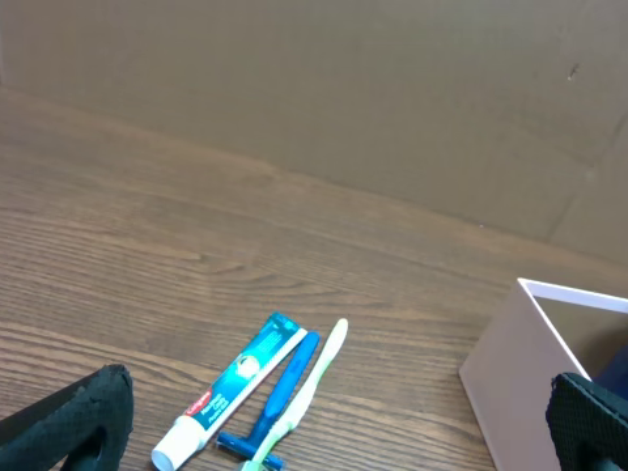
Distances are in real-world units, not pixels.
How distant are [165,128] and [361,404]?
18.17 inches

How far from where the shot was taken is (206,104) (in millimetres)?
571

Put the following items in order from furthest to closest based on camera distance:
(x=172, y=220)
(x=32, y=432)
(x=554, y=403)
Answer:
(x=172, y=220) → (x=554, y=403) → (x=32, y=432)

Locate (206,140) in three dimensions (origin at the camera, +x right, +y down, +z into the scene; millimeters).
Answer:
(-147, -131, 597)

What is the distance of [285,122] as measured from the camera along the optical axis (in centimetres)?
57.4

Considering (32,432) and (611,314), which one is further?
(611,314)

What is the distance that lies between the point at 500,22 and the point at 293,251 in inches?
14.45

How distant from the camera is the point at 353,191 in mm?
602

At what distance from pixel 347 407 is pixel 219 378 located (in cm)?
9.1

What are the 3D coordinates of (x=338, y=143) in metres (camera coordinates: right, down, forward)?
(0.034, -0.126, 0.583)

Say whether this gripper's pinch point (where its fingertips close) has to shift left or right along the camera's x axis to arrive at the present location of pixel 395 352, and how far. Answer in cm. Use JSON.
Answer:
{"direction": "right", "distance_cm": 6.2}

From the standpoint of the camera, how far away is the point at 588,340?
0.334 meters

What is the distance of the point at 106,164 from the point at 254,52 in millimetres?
219

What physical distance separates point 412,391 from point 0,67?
636 millimetres

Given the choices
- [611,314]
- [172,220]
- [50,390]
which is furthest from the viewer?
[172,220]

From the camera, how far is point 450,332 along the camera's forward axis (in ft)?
1.278

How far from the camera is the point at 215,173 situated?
53.9 centimetres

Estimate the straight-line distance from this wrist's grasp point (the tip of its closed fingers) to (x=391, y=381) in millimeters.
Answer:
246

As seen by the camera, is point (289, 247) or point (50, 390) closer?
point (50, 390)

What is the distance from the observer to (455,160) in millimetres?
581

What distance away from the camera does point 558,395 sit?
0.288 ft

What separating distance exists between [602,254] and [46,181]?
75.1cm

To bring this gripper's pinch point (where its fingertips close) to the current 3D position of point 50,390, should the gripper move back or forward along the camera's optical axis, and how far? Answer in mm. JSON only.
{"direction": "forward", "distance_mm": 158}

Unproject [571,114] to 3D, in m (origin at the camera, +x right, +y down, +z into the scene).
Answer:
(0.340, -0.160, 0.536)

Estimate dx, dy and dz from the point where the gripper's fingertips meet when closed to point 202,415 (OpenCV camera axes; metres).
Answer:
(-0.067, 0.066, 0.144)

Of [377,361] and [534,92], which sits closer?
[377,361]

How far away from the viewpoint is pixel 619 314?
0.320m
